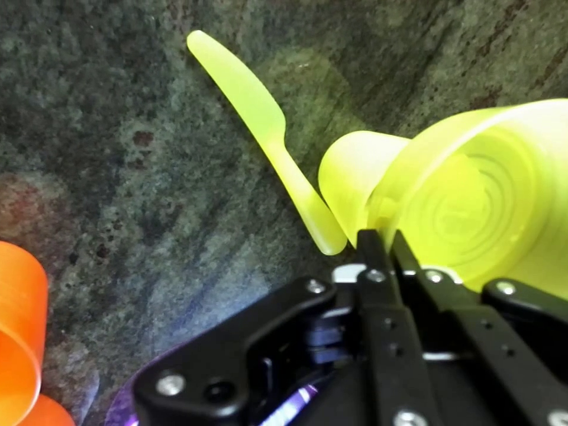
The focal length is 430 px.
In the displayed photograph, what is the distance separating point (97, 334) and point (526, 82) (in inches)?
13.71

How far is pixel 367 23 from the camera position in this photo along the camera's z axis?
0.261 metres

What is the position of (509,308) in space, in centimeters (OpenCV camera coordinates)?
(5.9, 2.5, 11.2)

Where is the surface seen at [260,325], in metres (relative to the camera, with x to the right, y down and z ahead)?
(-0.006, 0.027, 0.103)

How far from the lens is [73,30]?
22.0 centimetres

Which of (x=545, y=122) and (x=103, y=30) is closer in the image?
(x=545, y=122)

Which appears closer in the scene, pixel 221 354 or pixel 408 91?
pixel 221 354

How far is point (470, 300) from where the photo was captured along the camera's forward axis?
11.3 centimetres

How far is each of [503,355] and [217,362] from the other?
0.058 metres

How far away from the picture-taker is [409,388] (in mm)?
74

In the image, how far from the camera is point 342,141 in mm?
274

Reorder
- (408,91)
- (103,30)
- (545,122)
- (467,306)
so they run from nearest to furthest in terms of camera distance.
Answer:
(467,306), (545,122), (103,30), (408,91)

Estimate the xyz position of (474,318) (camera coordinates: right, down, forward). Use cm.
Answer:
(4.4, 2.4, 9.8)

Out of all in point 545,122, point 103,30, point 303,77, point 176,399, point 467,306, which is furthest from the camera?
point 303,77

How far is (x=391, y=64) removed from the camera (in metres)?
0.276

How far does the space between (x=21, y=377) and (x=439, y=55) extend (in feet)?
0.990

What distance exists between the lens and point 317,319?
11.6cm

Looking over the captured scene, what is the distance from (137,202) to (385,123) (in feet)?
0.549

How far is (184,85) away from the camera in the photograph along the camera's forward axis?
0.245m

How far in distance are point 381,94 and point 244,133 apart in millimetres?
94

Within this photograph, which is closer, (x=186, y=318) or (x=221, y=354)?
(x=221, y=354)

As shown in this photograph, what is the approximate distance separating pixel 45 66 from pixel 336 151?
16.3 centimetres

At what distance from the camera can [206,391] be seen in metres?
0.086
